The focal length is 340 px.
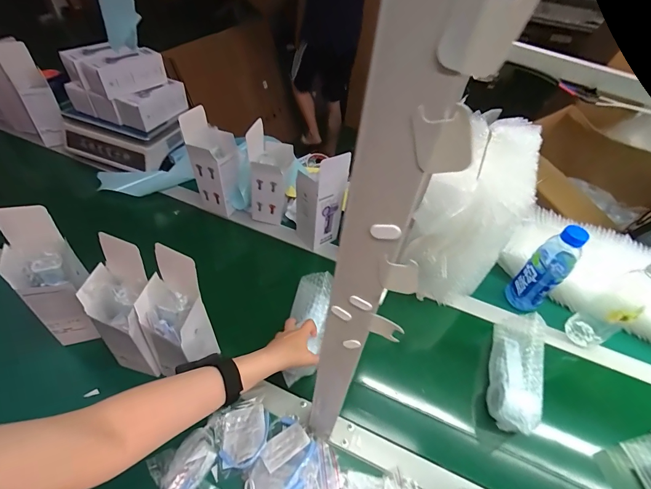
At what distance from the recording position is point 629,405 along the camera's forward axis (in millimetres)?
1119

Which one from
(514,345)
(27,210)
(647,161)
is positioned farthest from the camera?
(647,161)

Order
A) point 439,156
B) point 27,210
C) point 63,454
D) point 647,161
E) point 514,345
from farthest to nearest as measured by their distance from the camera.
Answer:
point 647,161
point 514,345
point 27,210
point 63,454
point 439,156

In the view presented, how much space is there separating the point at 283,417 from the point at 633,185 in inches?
69.00

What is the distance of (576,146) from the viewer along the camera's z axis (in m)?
1.530

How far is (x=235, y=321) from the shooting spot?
1.050 m

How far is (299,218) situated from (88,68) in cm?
58.8

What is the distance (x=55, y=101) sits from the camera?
0.911 m

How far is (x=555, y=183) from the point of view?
124.9cm

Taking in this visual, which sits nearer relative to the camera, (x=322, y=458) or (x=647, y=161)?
(x=322, y=458)

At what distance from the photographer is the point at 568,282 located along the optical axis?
0.745 meters

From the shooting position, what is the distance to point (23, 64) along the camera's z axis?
0.866 meters

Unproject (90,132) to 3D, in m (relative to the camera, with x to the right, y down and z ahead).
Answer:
(-0.611, -0.292, 0.890)

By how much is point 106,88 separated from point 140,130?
111 mm

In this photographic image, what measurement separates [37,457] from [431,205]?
0.568 meters

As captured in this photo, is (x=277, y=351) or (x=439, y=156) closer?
(x=439, y=156)

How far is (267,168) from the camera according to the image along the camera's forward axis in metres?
0.707

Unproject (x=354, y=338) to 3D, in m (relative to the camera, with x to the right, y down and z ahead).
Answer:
(0.026, 0.084, 0.304)

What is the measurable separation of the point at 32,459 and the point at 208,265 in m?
0.764

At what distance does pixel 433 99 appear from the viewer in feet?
0.475

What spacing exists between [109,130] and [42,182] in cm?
48.7

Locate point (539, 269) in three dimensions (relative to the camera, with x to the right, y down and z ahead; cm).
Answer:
(41.1, 4.8, 65.7)

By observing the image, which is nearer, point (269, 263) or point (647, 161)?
point (269, 263)
